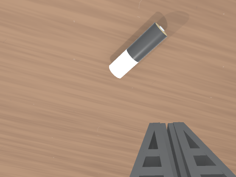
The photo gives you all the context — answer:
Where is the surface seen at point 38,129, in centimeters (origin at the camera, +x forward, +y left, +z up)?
(29.3, 10.6, -5.5)

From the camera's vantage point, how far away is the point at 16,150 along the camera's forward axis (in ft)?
1.037

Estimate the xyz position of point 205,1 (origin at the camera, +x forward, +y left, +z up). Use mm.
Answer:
(200, -82, 82)

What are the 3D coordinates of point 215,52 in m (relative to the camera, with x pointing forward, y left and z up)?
(0.227, -0.103, 0.038)

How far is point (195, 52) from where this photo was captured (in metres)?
0.227

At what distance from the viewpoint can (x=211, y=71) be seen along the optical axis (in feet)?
0.784

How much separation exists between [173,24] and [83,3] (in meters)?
0.090

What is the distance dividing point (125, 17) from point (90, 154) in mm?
203

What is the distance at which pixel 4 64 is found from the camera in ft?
0.796

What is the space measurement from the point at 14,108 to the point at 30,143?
0.201ft

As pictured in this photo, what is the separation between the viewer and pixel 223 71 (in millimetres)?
239

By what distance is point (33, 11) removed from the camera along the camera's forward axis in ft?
0.690

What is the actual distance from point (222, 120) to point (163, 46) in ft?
0.433

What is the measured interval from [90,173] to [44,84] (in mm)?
168

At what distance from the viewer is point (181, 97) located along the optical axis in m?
0.259

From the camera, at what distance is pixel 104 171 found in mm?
336

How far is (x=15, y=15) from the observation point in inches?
8.40
